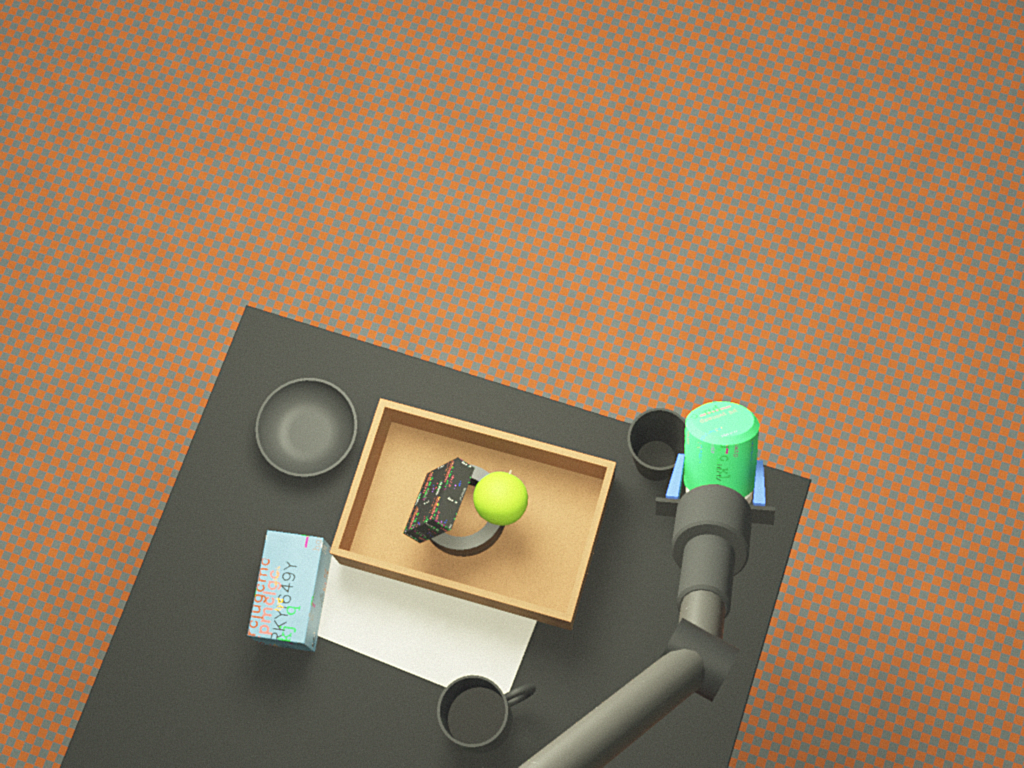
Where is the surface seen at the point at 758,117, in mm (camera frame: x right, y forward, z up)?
(434, 2783, 469)

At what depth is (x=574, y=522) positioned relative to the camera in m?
1.966

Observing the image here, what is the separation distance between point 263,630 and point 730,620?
56.3cm

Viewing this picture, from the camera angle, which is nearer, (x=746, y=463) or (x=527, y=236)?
(x=746, y=463)

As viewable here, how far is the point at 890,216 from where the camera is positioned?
2.717 m

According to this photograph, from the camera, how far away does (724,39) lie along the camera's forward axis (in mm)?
2830

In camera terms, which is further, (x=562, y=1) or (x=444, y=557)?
(x=562, y=1)

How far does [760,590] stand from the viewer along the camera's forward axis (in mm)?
1934

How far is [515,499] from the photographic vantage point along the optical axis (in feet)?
6.131

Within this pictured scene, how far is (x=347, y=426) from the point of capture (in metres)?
2.006

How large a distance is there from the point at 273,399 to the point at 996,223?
1360 mm

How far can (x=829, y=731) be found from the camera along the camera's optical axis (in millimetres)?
2472

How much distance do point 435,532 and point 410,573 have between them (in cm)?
6.6

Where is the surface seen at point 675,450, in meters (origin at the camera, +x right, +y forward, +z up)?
(0.204, 1.975, -0.083)

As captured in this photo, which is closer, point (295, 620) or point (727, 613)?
point (727, 613)

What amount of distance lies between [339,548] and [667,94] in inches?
49.00

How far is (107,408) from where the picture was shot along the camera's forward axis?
2684mm
